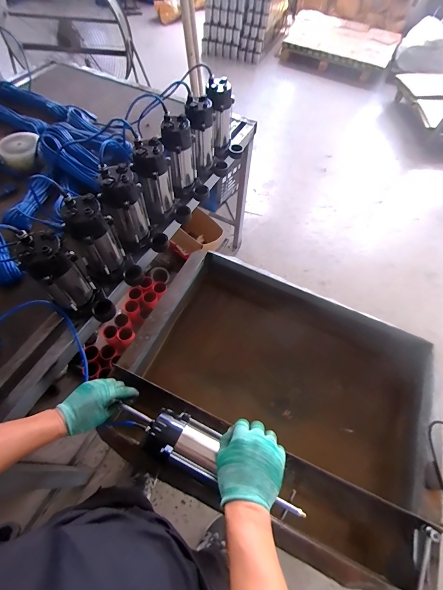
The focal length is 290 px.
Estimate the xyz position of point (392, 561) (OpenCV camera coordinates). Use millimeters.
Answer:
(372, 580, 624)

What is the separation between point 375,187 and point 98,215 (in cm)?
226.2

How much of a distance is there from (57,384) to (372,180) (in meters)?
2.531

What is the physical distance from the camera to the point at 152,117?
46.77 inches

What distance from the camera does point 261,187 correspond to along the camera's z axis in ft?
6.766

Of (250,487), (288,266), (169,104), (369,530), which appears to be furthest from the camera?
(288,266)

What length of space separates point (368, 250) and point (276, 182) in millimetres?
817

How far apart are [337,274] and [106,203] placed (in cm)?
160.4

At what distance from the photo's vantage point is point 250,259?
1.901 m

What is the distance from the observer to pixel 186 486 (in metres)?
0.579

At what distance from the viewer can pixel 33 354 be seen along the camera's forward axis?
69.8cm

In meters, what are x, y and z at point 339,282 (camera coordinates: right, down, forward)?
(0.775, -0.084, 1.887)

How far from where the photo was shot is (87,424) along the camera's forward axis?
56.2 centimetres

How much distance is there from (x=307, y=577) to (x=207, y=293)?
3.608 feet

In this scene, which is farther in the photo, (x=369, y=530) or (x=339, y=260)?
(x=339, y=260)

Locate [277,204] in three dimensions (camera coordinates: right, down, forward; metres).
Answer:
(0.403, -0.652, 2.058)

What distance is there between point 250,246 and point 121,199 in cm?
126.7

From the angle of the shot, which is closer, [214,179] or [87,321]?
[87,321]

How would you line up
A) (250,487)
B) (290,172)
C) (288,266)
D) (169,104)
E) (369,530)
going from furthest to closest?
1. (290,172)
2. (288,266)
3. (169,104)
4. (369,530)
5. (250,487)

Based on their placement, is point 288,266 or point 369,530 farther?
point 288,266

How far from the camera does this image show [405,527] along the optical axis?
0.585 metres

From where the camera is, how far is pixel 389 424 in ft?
2.686

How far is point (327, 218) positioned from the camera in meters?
2.072
